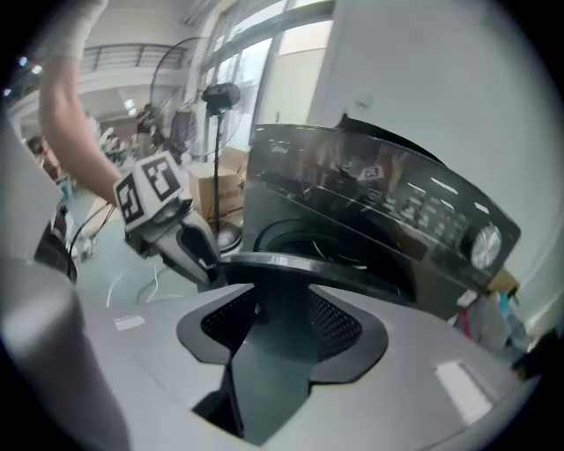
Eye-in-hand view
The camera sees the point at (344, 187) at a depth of 185 millimetres.
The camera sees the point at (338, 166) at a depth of 181 millimetres.
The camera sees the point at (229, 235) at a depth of 1065 millimetres.
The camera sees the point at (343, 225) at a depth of 205 millimetres.
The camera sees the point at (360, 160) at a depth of 159 millimetres.
